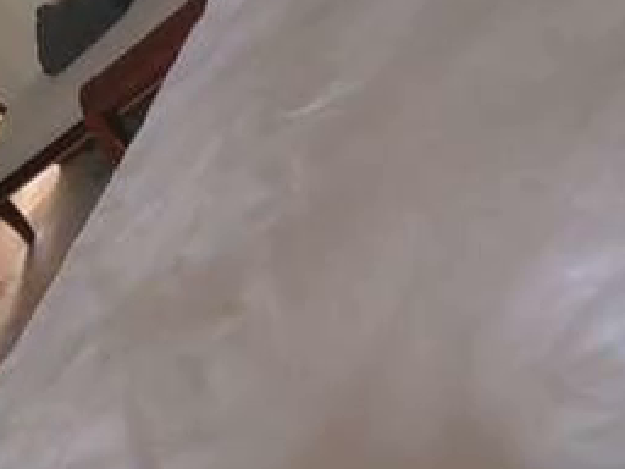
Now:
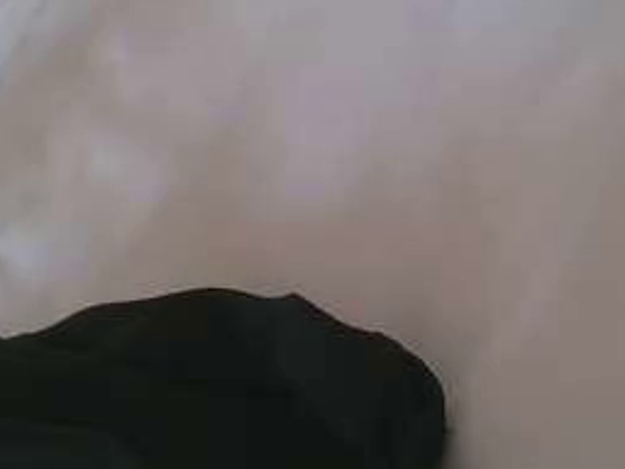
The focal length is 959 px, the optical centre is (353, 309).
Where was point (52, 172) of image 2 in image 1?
[215, 405]
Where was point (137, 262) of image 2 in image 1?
out of view
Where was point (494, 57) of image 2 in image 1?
[599, 411]
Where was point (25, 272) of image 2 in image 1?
out of view
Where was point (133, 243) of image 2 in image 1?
out of view
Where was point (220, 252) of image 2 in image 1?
out of view
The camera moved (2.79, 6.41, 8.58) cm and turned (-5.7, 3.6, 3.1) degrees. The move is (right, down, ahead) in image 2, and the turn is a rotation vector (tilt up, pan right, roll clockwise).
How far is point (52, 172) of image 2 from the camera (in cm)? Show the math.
Match in image 1: (215, 405)
Lens distortion: small
Corrected for the turn = (215, 405) rotated by (5.7, -3.6, -3.1) degrees = (157, 319)
Shift in y = 319 - 172 = 147 px
Pixels from centre = 319 - 309 = 10 px
Depth = (focal length × move down - pixels from centre × move ahead) / shift = (959 × 6.41 - 10 × 8.58) / 147 = (6147.19 - 85.8) / 147 = 6061.39 / 147 = 41.2 cm
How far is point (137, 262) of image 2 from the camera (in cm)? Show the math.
Match in image 1: out of view, so can't triangulate
Estimated depth ≈ 31.9 cm
